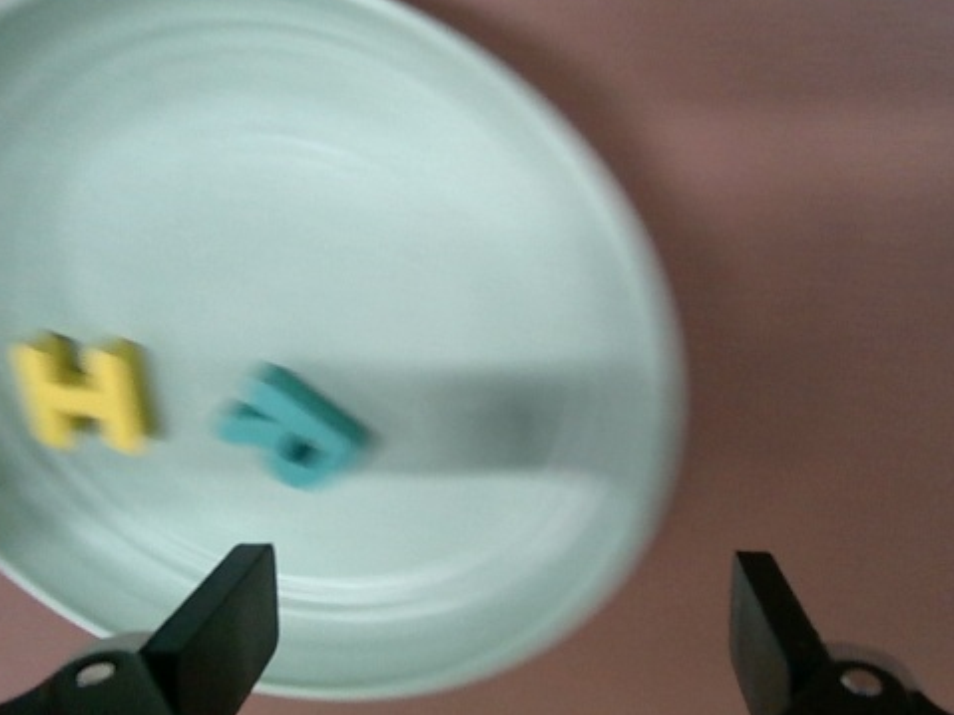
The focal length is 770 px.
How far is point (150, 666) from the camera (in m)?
0.112
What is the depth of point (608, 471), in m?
0.196
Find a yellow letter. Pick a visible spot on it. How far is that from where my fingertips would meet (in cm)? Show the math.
Where the fingertips would meet: pixel (505, 589), depth ≈ 16.4 cm
Yellow letter: pixel (62, 397), depth ≈ 20.7 cm
Ahead = object depth - fingertip depth = 20.7 - 16.4 = 4.3 cm
Right of the fingertips ≈ -12.2 cm
Down from the fingertips ≈ -3.5 cm
Total distance = √(ahead² + right² + down²) = √(4.3² + (-12.2)² + (-3.5)²) = 13.4 cm
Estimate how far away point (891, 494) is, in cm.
21.5
